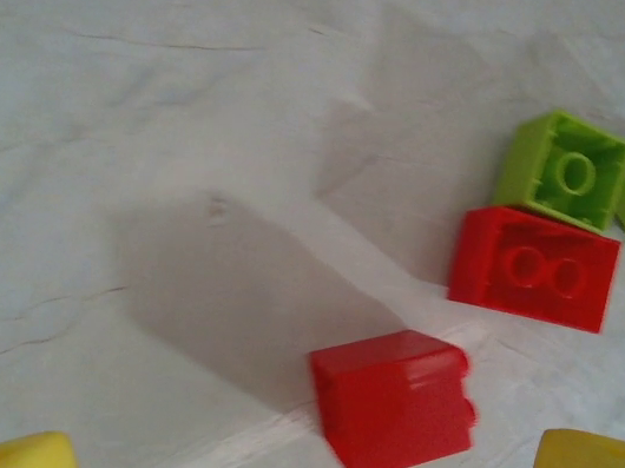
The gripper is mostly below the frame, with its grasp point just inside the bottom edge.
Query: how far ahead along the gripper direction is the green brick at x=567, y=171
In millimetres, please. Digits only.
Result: 85
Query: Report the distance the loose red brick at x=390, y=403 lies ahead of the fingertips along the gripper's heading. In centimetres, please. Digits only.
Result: 3.3
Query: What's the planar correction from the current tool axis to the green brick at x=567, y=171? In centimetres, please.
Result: right by 8.8, up by 3.8
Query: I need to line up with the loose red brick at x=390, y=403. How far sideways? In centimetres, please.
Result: right by 2.4
